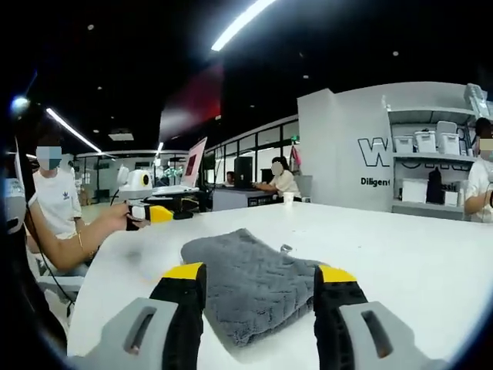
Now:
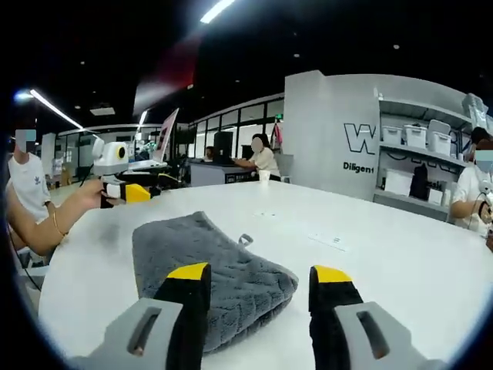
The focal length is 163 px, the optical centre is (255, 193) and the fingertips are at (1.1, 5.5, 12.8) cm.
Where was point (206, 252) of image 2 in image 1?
[256, 259]
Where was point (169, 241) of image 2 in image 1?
[220, 254]
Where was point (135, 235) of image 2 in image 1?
[184, 250]
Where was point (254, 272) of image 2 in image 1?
[299, 269]
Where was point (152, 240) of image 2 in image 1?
[203, 253]
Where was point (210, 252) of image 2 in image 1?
[259, 259]
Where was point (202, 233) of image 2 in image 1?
[247, 246]
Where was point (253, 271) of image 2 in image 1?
[299, 269]
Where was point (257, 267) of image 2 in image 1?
[302, 266]
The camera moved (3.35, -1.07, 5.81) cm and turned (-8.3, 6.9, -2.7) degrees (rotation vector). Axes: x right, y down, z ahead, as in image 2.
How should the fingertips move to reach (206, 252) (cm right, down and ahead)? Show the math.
In image 1: (256, 259)
Lens distortion: too large to triangulate
Depth ≈ 21.0 cm
Right of the camera ≈ -6.8 cm
Down from the camera ≈ 8.3 cm
From the fingertips = (right, down, depth) - fingertips = (-6.8, 8.3, 21.0) - (1.1, 5.5, 12.8) = (-7.9, 2.8, 8.2) cm
Between the fingers? no
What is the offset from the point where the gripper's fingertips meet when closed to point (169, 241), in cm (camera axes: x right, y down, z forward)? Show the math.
In image 1: (220, 254)
Lens distortion: too large to triangulate
Depth ≈ 21.9 cm
Right of the camera ≈ -13.2 cm
Down from the camera ≈ 7.5 cm
From the fingertips = (right, down, depth) - fingertips = (-13.2, 7.5, 21.9) - (1.1, 5.5, 12.8) = (-14.3, 2.0, 9.1) cm
Between the fingers? no
